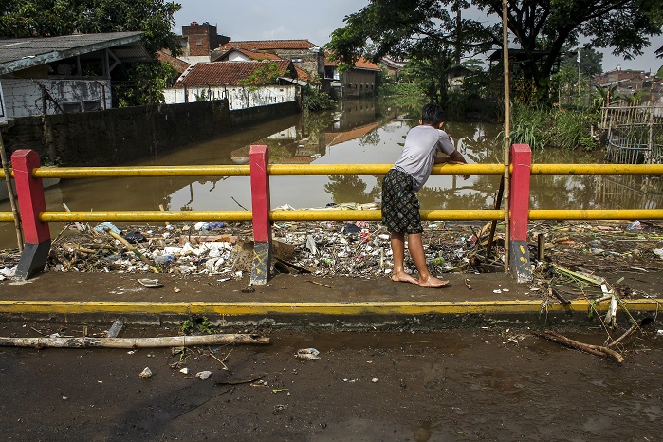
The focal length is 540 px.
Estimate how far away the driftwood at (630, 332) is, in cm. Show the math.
Edges: (606, 346), (652, 317)
Physical span ~ 37.5 cm
Span in pixels = sqrt((652 - 606)**2 + (346 - 317)**2) = 54 px
Distance from the camera = focal length * physical span / span in pixels = 540 * 37.5 / 54 = 375.0 cm
